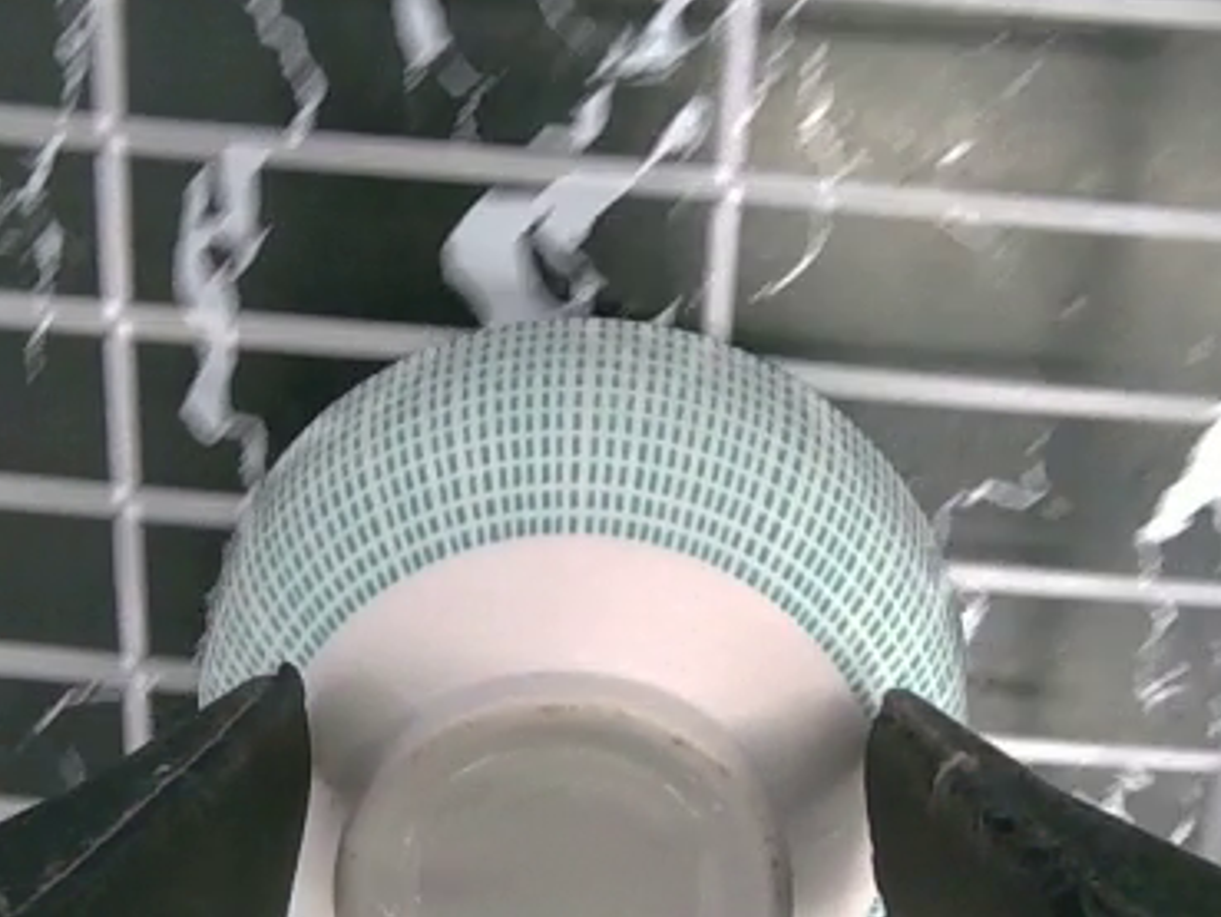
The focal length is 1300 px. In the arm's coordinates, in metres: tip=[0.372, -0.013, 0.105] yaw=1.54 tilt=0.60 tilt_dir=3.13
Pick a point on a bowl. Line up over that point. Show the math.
Bowl: at (597, 584)
Where the gripper would land: (582, 706)
Error right in the picture ≈ 0.001 m
Error up in the picture ≈ 0.017 m
Picture right, in the arm's axes = (cos(yaw), sin(yaw)) = (cos(1.54), sin(1.54)) = (0.031, 1.000)
Picture up, in the arm's axes = (-sin(yaw), cos(yaw)) = (-1.000, 0.031)
Move = error right × picture right + error up × picture up = 0.001 × (0.031, 1.000) + 0.017 × (-1.000, 0.031) = (-0.017, 0.002) m
Goal = tip + move = (0.372, -0.013) + (-0.017, 0.002) = (0.355, -0.011) m
Distance to move = √((-0.017)² + 0.002²) = 0.017 m
Lined up already (within 0.02 m)? 0.017 < 0.02, so yes
